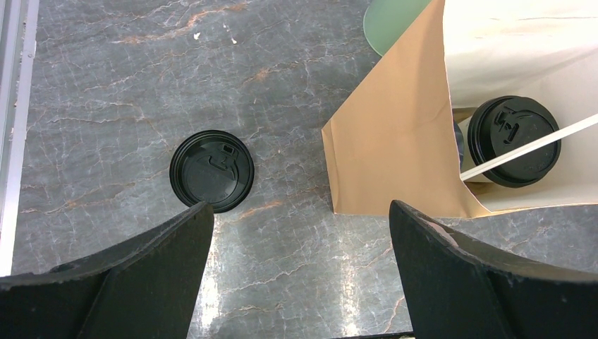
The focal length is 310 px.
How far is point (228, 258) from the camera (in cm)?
36.2
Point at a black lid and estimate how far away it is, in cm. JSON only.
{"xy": [212, 169], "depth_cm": 34.7}
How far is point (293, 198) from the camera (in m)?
0.384
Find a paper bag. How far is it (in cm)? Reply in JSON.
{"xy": [387, 132], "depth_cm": 21.3}
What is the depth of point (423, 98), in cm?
16.4
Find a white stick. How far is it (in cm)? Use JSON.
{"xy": [582, 126], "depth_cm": 22.0}
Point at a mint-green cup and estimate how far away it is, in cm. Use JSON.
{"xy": [391, 14], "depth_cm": 36.7}
